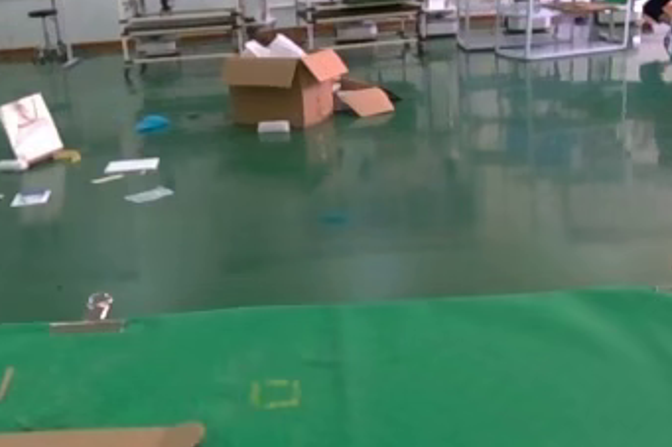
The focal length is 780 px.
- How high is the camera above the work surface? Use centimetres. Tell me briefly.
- The camera is 34.4 cm above the work surface.
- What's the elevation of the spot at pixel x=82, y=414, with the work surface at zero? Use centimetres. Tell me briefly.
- Measured up from the work surface, the spot at pixel x=82, y=414 is at 0.0 cm.
